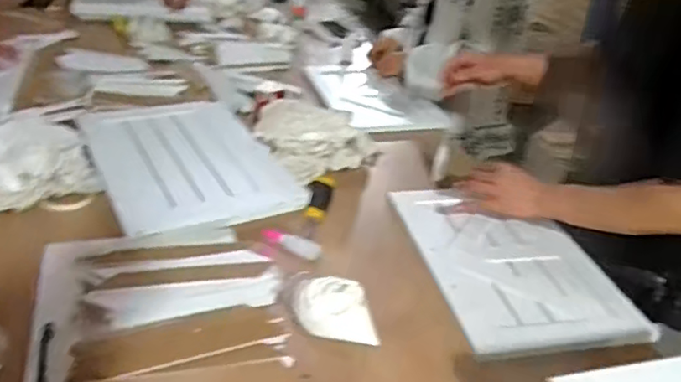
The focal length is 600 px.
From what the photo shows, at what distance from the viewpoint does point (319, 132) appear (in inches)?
47.19

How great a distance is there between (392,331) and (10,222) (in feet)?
2.014

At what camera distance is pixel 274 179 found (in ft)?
3.595

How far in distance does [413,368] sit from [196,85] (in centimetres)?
103.1

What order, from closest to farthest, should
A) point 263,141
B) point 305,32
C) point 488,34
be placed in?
point 263,141
point 488,34
point 305,32

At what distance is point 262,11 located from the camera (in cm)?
212.1

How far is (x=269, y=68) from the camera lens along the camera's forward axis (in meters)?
1.645

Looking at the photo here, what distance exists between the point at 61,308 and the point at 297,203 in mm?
419

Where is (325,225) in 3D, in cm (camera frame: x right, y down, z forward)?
(-2.5, 6.0, 104.2)

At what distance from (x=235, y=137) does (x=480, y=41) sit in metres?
0.674

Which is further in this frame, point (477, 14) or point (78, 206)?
point (477, 14)

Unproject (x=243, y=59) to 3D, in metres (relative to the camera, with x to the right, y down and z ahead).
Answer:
(-0.265, -0.359, 1.648)

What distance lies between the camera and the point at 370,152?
1.284 meters

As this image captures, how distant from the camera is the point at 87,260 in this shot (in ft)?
2.817

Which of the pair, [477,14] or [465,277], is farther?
[477,14]

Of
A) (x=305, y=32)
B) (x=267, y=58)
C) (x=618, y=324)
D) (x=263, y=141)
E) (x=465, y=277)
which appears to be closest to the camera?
(x=618, y=324)

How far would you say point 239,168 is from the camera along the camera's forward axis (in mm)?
1088

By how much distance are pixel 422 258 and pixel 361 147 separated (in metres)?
0.343

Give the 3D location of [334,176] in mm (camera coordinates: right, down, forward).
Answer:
(-12, -29, 1181)

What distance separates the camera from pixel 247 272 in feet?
2.769

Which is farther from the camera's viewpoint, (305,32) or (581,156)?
(305,32)

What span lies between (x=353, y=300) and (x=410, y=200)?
0.353 m

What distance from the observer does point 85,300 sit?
741 mm
